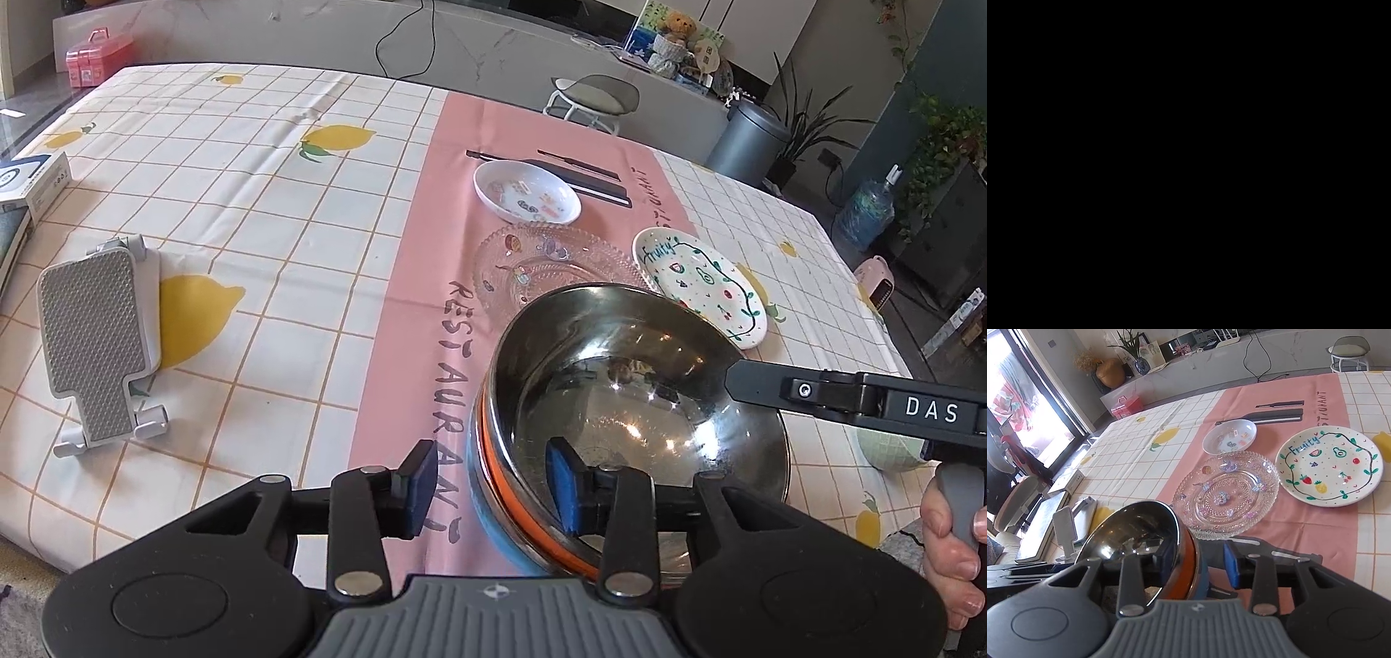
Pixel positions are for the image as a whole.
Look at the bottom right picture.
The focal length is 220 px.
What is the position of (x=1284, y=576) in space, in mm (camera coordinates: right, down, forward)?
(38, 34, 83)

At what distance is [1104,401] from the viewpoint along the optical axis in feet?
7.731

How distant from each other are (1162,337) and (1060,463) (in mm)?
1771

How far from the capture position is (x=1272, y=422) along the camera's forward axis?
0.355 meters

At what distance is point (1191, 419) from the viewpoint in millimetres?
501

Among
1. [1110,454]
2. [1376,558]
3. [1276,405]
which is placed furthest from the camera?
[1110,454]

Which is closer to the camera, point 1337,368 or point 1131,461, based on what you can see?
point 1131,461

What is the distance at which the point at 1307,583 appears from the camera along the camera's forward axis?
67 millimetres

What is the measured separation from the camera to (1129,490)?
420mm

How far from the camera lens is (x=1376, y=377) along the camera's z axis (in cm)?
30.8

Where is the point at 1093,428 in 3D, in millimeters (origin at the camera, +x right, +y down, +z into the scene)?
(-1161, -783, 2513)

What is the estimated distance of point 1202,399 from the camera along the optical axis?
559 millimetres

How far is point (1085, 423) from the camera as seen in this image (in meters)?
2.432

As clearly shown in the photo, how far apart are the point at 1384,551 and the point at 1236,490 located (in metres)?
0.195

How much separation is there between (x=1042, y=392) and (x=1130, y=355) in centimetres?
115.6

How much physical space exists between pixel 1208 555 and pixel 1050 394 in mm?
2809

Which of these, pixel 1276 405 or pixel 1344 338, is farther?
pixel 1344 338

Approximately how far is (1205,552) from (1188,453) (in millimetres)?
212

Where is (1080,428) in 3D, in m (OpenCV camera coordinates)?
(-1.357, -0.799, 2.523)

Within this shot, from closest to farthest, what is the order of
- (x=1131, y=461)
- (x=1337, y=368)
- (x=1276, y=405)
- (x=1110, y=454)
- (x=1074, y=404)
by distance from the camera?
(x=1276, y=405)
(x=1131, y=461)
(x=1110, y=454)
(x=1337, y=368)
(x=1074, y=404)

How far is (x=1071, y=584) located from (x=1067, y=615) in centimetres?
2.4

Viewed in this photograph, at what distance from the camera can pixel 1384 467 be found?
20.0cm
